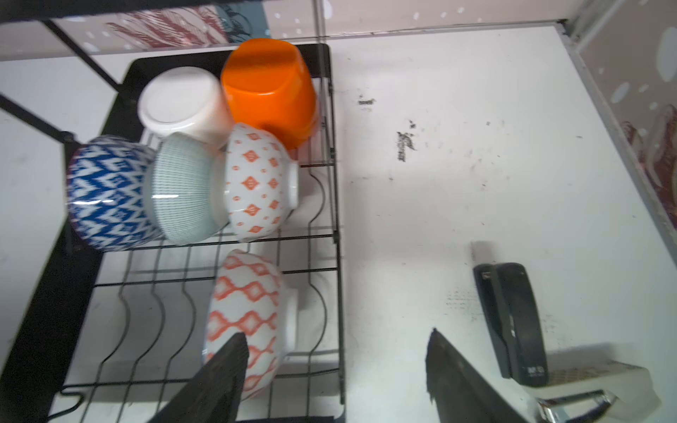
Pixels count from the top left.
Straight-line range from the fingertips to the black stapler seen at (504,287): 208 mm.
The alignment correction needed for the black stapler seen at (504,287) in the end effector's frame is 161 mm to the right and 77 mm down.
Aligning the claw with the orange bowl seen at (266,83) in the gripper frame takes 73 mm to the left and 85 mm up.
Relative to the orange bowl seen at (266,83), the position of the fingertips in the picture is lower.
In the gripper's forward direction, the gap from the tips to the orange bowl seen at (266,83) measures 226 mm.
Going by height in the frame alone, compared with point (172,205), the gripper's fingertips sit lower.
